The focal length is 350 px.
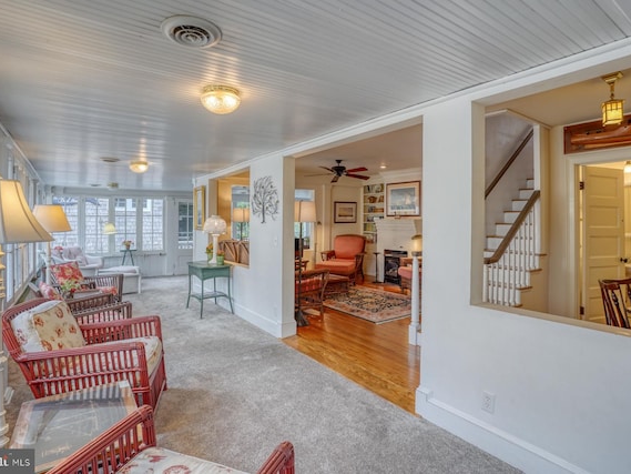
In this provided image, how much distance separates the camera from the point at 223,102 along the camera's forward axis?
2.27m

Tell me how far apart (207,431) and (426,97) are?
2.68 meters

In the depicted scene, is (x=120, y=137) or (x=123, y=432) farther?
(x=120, y=137)

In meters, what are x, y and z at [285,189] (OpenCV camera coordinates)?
(-0.36, -0.57, 4.22)

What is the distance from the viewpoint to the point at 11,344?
2019mm

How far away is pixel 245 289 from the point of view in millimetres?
5125

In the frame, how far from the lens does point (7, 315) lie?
7.04 feet

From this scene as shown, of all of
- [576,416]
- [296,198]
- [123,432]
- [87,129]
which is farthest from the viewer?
[296,198]

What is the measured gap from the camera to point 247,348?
3.90m

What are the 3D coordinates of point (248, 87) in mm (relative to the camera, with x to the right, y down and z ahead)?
(-428, -963, 2251)

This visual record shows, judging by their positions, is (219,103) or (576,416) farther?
(219,103)

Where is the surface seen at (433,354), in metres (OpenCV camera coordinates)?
(0.83, 0.83, 2.49)

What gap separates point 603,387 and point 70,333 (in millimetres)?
3164

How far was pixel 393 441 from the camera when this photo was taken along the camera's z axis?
2227mm

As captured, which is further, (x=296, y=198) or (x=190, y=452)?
(x=296, y=198)

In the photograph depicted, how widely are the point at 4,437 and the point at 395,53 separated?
2.70 metres

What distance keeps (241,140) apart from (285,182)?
76 cm

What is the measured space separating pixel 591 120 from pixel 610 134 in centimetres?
25

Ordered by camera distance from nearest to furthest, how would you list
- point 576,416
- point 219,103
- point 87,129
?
point 576,416 < point 219,103 < point 87,129

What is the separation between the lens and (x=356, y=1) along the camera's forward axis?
1354 millimetres

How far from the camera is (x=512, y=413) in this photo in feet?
6.75

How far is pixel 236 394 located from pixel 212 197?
14.2ft

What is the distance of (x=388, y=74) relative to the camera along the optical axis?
2048mm
